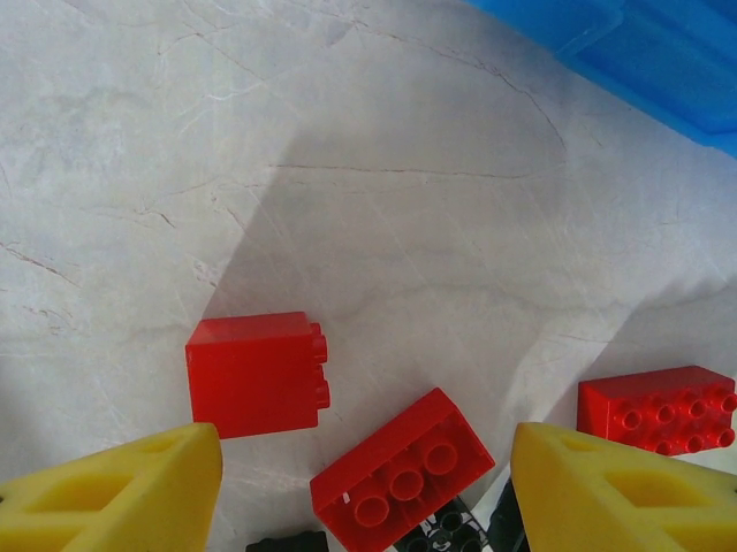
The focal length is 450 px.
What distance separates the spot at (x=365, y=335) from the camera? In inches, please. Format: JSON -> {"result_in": 7.0}
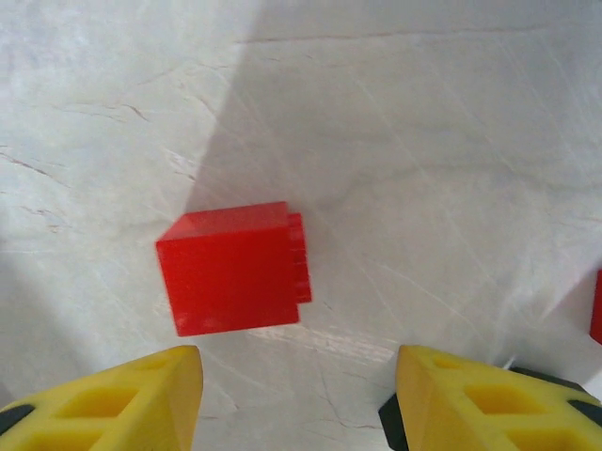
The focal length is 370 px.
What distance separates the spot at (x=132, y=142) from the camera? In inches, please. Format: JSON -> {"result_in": 5.0}
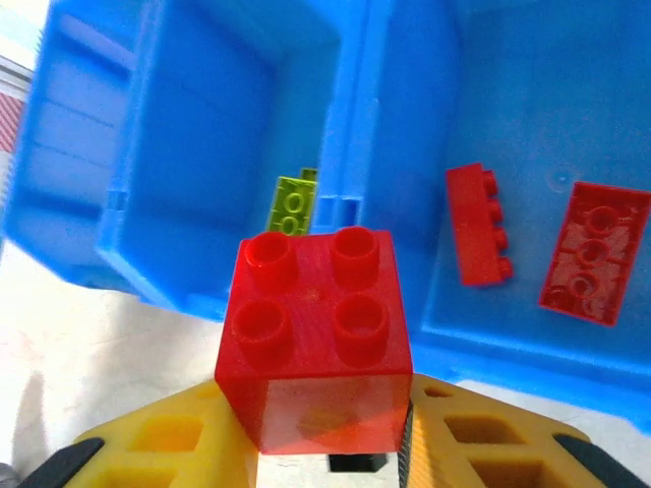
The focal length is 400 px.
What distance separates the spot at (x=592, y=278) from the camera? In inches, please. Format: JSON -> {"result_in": 7.4}
